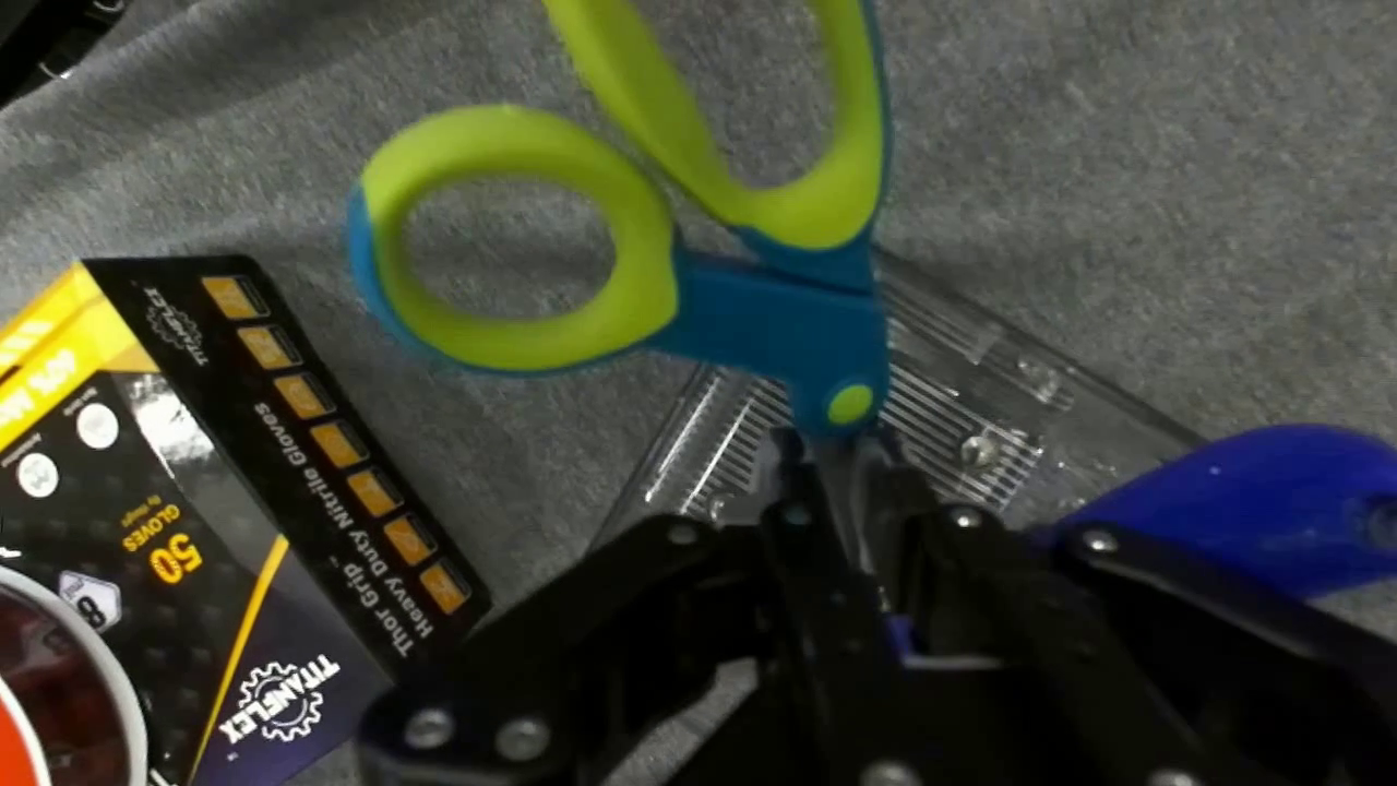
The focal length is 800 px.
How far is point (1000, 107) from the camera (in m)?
0.210
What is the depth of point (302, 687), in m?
0.195
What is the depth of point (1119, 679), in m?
0.084
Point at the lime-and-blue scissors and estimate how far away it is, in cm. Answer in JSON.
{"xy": [778, 318], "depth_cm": 12.4}
